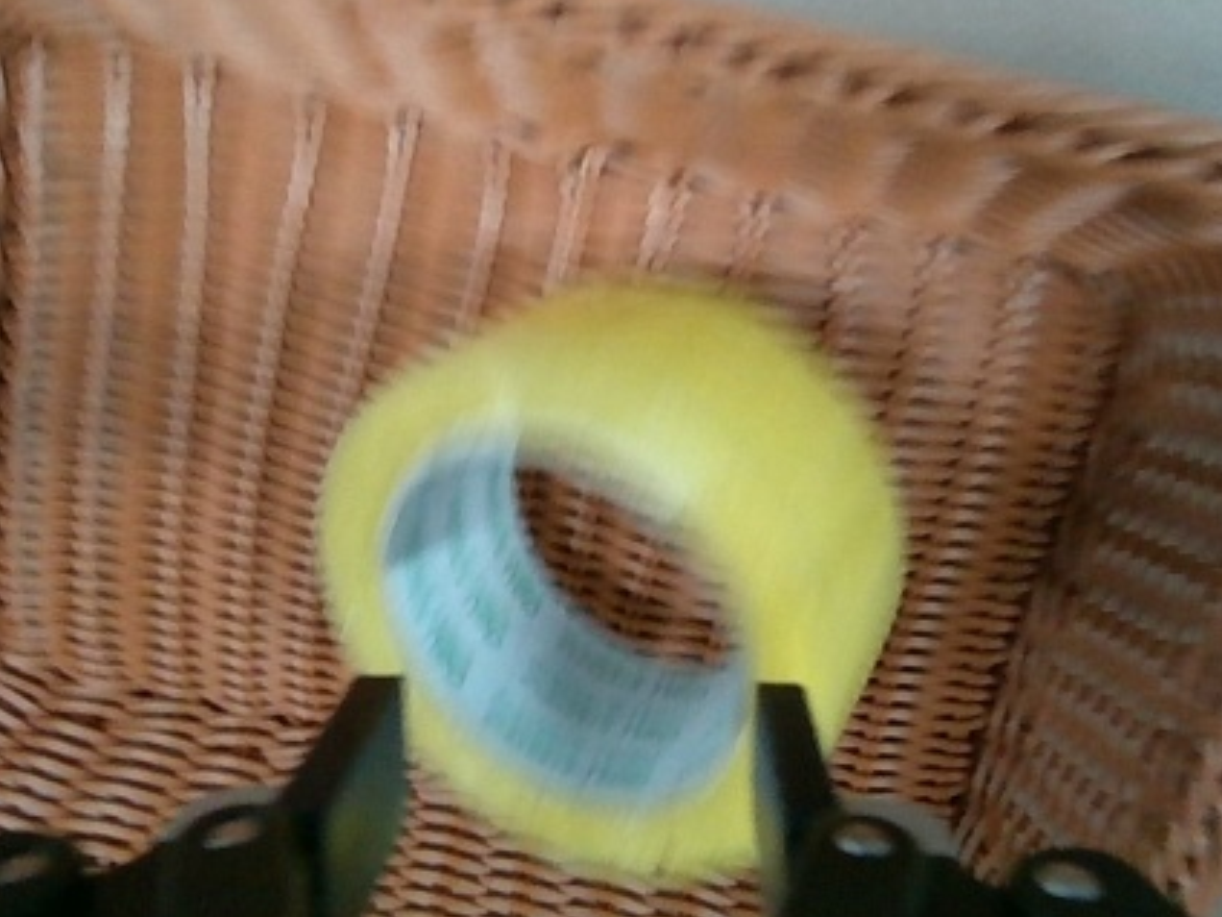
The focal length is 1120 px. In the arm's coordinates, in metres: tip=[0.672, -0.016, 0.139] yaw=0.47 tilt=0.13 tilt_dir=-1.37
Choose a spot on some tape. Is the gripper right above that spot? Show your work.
Tape: pixel (672, 399)
Spot straight below the gripper: (623, 490)
Error right in the image ≈ 0.014 m
Error up in the image ≈ 0.043 m
Image right, in the arm's axes = (cos(yaw), sin(yaw)) = (cos(0.47), sin(0.47)) = (0.892, 0.453)
Image up, in the arm's axes = (-sin(yaw), cos(yaw)) = (-0.453, 0.892)
Move = error right * image right + error up * image up = 0.014 * (0.892, 0.453) + 0.043 * (-0.453, 0.892) = (-0.007, 0.045) m
New position = tip + move = (0.672, -0.016) + (-0.007, 0.045) = (0.665, 0.029) m
Length of the move = sqrt((-0.007)^2 + 0.045^2) = 0.046 m
Lined up (within 0.02 m)? 0.046 >= 0.02, so no
